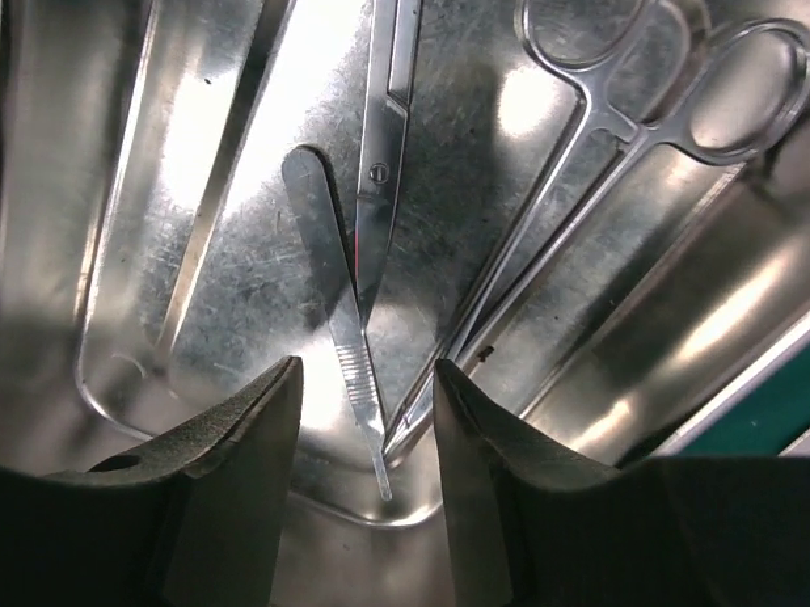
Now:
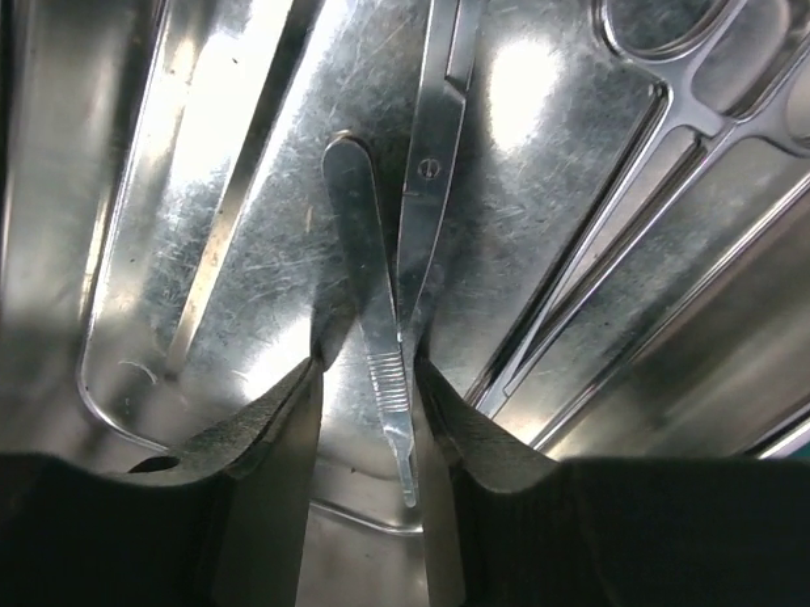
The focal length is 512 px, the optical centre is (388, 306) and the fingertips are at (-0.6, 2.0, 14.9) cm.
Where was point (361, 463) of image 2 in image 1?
[337, 457]
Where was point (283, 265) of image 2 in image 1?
[256, 263]
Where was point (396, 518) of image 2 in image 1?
[373, 511]
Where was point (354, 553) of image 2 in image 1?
[332, 545]
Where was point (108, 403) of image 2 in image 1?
[102, 395]
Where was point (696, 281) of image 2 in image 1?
[636, 275]
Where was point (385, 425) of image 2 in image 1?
[358, 419]
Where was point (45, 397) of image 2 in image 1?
[43, 390]
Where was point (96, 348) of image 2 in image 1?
[91, 342]
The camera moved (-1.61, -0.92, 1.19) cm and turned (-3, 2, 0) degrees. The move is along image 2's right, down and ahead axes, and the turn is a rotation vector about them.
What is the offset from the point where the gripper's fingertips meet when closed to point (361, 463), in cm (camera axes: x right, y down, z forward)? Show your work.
Match in image 1: (337, 457)
Lens distortion: small
Without the rotation = (337, 457) rotated by (3, -2, 0) degrees = (320, 429)
Parallax in x = 320 - 361 = -41 px
Pixels from centre = 320 - 388 = -68 px
Depth = (focal length · move right - pixels from centre · move ahead) / parallax = (512 · (-1.61) - (-68) · 1.19) / (-41) = (-824.32 - (-80.92)) / (-41) = -743.4 / (-41) = 18.1 cm
Right of the camera = (x - centre x) · depth / focal length = (361 - 388) · 18.1 / 512 = -1.0 cm
Down from the camera = (y - centre y) · depth / focal length = (463 - 306) · 18.1 / 512 = 5.6 cm
From the fingertips = (right, down, depth) - fingertips = (-1.0, 5.6, 18.1) - (-0.6, 2.0, 14.9) = (-0.4, 3.6, 3.2) cm
Between the fingers? no
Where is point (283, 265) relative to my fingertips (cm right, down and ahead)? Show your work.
Match in image 1: (256, 263)
Lens distortion: small
Without the rotation = (256, 263) rotated by (3, -2, 0) degrees = (236, 235)
Parallax in x = 236 - 283 = -47 px
Pixels from centre = 236 - 388 = -152 px
Depth = (focal length · move right - pixels from centre · move ahead) / parallax = (512 · (-1.61) - (-152) · 1.19) / (-47) = (-824.32 - (-180.88)) / (-47) = -643.44 / (-47) = 13.7 cm
Right of the camera = (x - centre x) · depth / focal length = (283 - 388) · 13.7 / 512 = -2.8 cm
Down from the camera = (y - centre y) · depth / focal length = (265 - 306) · 13.7 / 512 = -1.1 cm
From the fingertips = (right, down, depth) - fingertips = (-2.8, -1.1, 13.7) - (-0.6, 2.0, 14.9) = (-2.2, -3.1, -1.2) cm
Between the fingers? no
